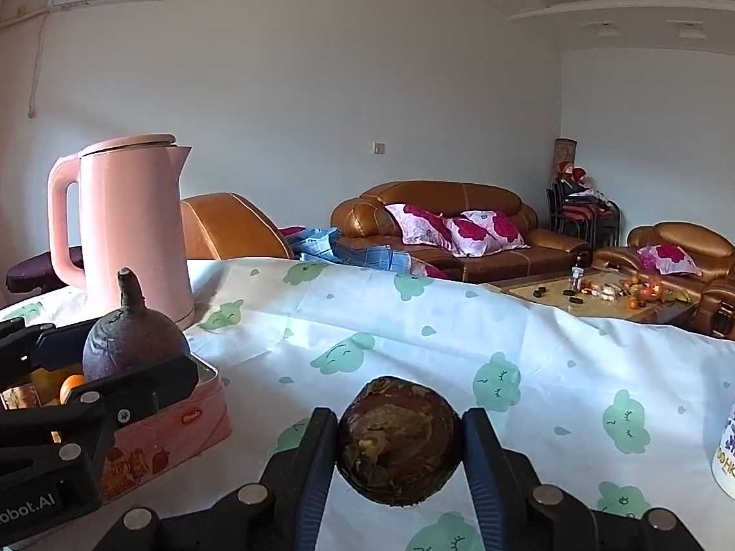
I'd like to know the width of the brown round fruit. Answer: 37 millimetres
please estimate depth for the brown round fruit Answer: 104 millimetres
